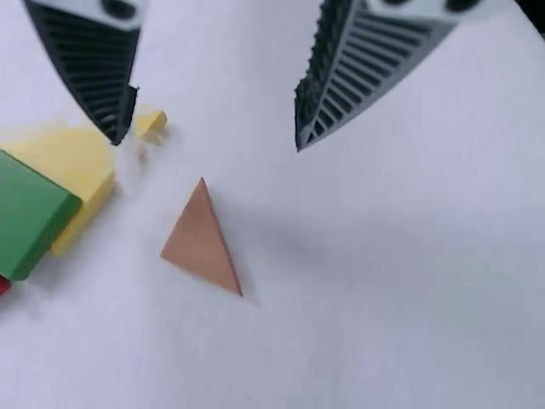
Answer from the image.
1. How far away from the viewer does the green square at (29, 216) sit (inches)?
5.3 inches
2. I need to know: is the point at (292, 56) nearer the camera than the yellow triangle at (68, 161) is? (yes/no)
no
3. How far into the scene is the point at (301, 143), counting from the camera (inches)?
4.7 inches
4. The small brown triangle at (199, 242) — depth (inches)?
5.7 inches
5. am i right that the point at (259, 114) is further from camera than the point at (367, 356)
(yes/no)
yes
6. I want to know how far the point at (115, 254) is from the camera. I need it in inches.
5.9 inches
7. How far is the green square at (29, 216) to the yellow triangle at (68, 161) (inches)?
1.1 inches
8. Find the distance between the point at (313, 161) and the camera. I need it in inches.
6.3 inches
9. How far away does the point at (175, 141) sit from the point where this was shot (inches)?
6.4 inches
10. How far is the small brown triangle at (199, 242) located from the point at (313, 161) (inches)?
2.2 inches
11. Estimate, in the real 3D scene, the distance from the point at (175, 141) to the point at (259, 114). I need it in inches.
1.5 inches
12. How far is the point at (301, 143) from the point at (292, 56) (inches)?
3.0 inches
